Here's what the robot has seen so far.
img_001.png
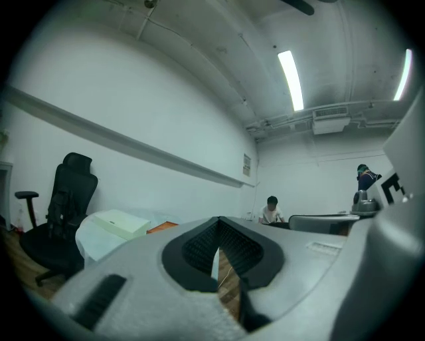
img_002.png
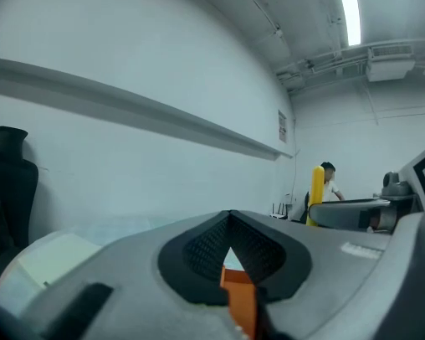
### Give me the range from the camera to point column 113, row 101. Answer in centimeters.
The depth of point column 113, row 101 is 61 cm.

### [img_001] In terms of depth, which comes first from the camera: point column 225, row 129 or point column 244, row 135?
Of point column 225, row 129 and point column 244, row 135, the camera is closer to point column 225, row 129.

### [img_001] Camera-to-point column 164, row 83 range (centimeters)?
The z-distance from the camera to point column 164, row 83 is 106 cm.

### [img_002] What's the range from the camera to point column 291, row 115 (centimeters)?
From where the picture was taken, point column 291, row 115 is about 233 cm away.

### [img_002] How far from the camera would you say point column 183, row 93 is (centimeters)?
The camera depth at point column 183, row 93 is 76 cm.

